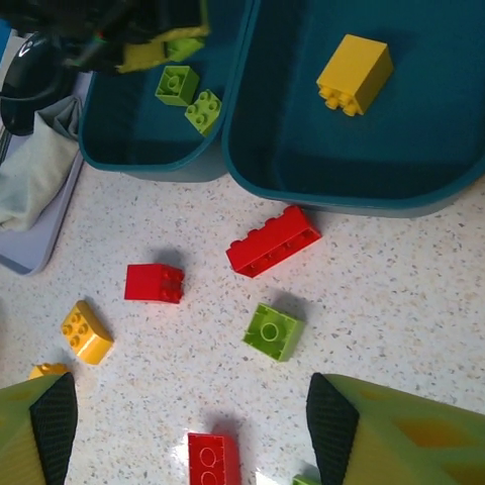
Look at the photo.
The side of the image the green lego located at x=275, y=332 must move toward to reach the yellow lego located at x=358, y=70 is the right.
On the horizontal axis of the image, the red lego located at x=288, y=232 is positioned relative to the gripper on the right.
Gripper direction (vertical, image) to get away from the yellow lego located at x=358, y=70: down.
